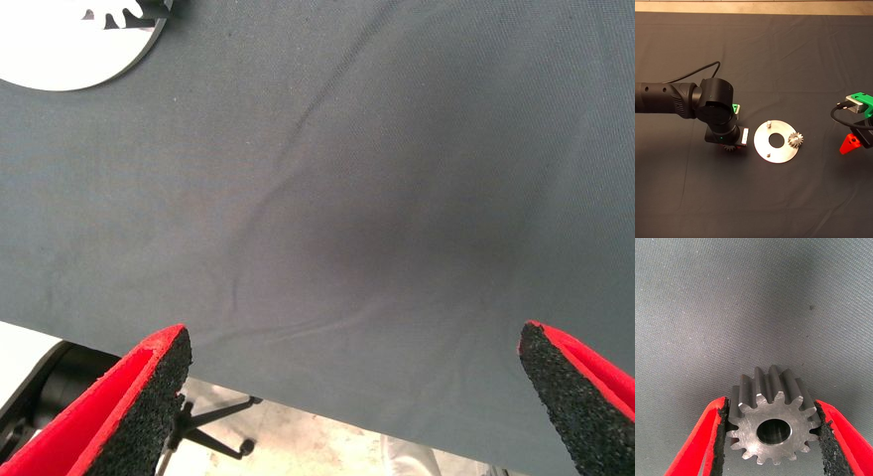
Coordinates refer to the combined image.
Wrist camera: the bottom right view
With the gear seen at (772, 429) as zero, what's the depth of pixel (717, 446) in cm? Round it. -2 cm
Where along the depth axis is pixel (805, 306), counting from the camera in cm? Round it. 8 cm
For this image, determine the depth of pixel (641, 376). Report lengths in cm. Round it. 9 cm
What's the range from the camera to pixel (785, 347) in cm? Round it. 9 cm
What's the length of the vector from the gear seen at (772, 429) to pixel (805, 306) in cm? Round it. 6 cm
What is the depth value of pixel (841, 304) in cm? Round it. 8 cm
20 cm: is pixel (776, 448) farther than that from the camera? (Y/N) N
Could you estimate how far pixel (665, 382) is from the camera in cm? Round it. 10 cm
